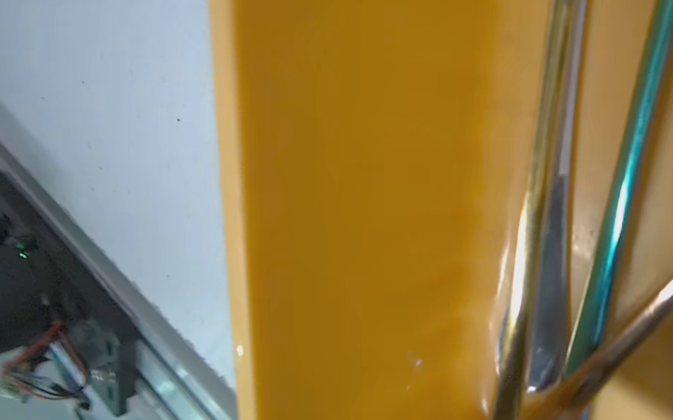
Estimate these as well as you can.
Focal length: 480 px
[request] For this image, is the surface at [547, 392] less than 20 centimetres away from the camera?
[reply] yes
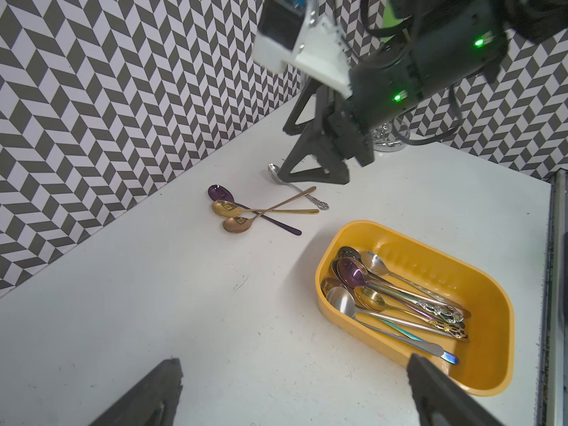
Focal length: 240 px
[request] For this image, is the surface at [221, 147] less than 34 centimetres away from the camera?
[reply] no
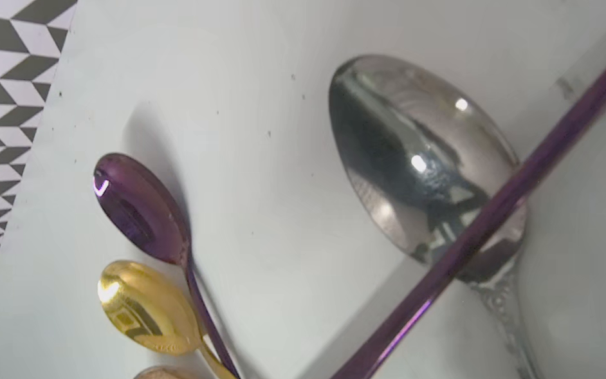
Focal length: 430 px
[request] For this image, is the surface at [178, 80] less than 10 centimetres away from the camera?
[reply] no
